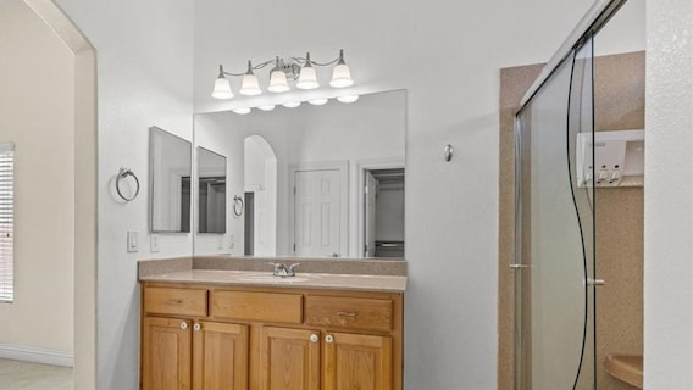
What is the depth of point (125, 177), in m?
2.30
